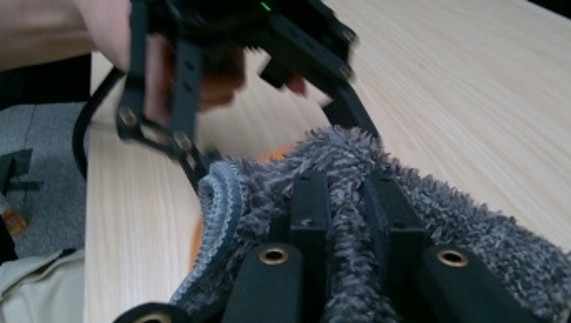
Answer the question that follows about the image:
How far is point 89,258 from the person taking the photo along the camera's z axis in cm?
24.1

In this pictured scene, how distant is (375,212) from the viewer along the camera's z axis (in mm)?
80

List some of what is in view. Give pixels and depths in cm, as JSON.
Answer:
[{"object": "grey shaggy cloth", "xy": [471, 240], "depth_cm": 9.0}]

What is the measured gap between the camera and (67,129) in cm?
151.5

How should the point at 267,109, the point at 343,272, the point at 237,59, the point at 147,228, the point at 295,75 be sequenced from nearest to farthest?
the point at 343,272
the point at 295,75
the point at 237,59
the point at 147,228
the point at 267,109

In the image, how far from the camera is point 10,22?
26.0 cm

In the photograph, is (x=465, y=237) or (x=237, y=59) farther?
(x=237, y=59)

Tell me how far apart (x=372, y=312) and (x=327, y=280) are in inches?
0.42

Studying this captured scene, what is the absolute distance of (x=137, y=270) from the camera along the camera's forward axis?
0.233m

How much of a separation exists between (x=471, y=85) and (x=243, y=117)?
237mm

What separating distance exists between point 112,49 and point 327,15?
130 millimetres

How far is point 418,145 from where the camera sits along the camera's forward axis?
30.4 centimetres

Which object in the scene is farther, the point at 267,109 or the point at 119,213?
the point at 267,109

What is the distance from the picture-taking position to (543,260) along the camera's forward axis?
0.083m

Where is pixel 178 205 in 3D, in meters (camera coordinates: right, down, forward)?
(-0.078, 0.033, 0.270)

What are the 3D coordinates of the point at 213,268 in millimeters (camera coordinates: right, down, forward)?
(-17, 26, 87)

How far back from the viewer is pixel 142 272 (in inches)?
9.12

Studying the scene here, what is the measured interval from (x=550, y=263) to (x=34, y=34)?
1.057 feet
